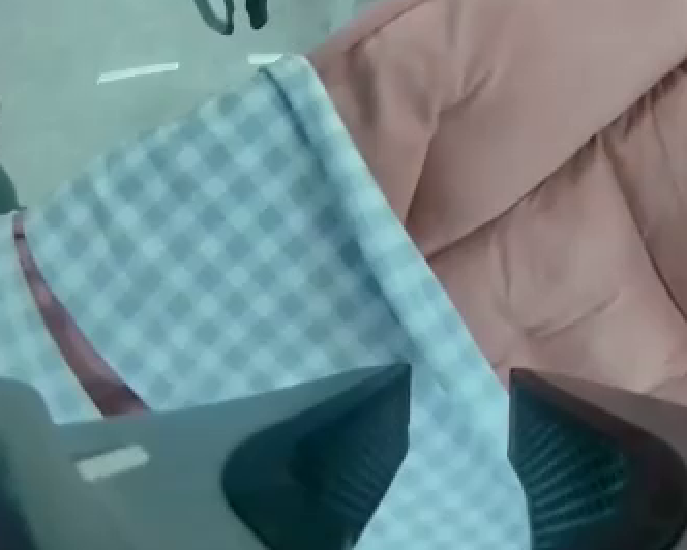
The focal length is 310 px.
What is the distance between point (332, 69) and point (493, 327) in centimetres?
25.2

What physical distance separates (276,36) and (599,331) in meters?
1.341

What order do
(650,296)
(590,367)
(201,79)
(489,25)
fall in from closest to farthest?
(489,25)
(650,296)
(590,367)
(201,79)

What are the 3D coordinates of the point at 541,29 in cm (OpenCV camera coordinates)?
(10.5, -14.4, 12.0)

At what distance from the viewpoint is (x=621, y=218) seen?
0.186 metres

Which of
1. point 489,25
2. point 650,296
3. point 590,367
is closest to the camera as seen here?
point 489,25

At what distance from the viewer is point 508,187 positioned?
0.209 m

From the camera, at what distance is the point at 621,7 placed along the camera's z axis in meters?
0.096

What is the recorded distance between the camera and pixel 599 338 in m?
0.219

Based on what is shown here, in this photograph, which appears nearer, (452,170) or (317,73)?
(317,73)

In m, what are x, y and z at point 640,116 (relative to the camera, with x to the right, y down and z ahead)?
(0.221, -0.119, 0.145)

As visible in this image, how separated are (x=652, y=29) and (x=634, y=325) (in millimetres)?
252

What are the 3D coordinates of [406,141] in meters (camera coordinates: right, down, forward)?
(0.034, -0.079, 0.173)

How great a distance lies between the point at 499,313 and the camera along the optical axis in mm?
265

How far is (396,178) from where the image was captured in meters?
0.194

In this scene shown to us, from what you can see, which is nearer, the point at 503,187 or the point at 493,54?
the point at 493,54

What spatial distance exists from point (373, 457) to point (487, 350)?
0.730 feet

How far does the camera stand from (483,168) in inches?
7.72

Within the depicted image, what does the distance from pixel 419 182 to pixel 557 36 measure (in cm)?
13.7

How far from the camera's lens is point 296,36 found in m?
1.042

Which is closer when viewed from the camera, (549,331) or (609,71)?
(609,71)

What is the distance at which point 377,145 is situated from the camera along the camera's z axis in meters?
0.173

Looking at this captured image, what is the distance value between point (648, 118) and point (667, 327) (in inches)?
7.60
